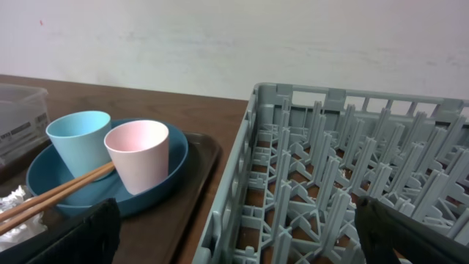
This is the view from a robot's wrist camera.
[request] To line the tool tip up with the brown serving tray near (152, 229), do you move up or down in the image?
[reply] Down.
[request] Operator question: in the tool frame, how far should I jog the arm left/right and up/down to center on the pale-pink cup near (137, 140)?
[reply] Left by 13.1 cm, then down by 7.5 cm.
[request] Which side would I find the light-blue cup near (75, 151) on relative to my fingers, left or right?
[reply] Left.
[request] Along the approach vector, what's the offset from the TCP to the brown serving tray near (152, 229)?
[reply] 13.6 cm.
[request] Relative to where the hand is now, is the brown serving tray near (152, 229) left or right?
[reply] Left.
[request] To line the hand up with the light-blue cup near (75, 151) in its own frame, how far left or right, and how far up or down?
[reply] Left by 19.7 cm, then down by 7.5 cm.
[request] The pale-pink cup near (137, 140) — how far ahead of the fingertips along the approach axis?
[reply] 21.7 cm.
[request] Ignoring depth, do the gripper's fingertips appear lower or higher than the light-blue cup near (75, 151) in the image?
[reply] Lower.
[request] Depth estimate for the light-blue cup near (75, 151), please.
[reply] 29.5 cm.
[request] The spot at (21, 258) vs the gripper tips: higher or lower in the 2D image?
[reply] Lower.
